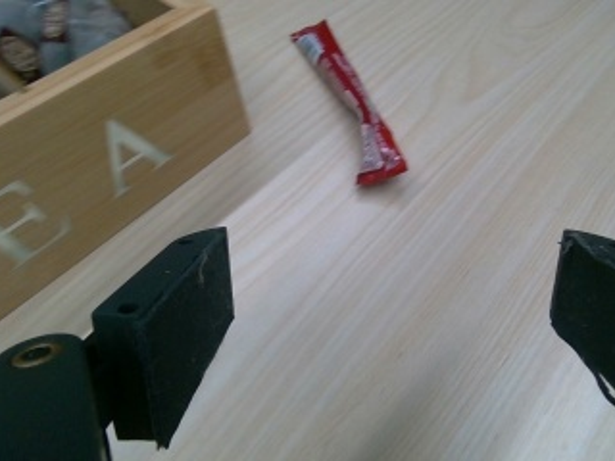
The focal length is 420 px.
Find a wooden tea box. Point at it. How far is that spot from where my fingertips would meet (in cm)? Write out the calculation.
Where the fingertips would meet: pixel (391, 258), depth ≈ 11.4 cm
Wooden tea box: pixel (64, 181), depth ≈ 17.0 cm
Ahead = object depth - fingertip depth = 17.0 - 11.4 = 5.6 cm
Right of the fingertips ≈ -12.9 cm
Down from the fingertips ≈ -2.8 cm
Distance = √(ahead² + right² + down²) = √(5.6² + (-12.9)² + (-2.8)²) = 14.3 cm
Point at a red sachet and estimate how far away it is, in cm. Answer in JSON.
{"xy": [352, 98], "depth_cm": 24.3}
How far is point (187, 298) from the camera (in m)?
0.07
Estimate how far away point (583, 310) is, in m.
0.09
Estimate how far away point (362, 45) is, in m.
0.29
